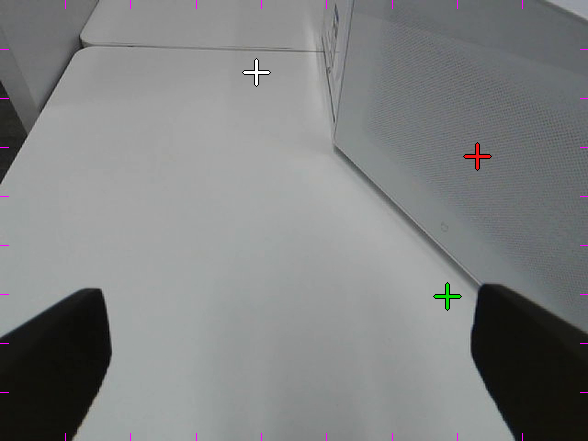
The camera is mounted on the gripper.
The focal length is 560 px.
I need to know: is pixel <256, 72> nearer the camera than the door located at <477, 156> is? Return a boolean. false
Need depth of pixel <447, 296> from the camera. 0.314 m
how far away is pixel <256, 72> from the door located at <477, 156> 0.259 m
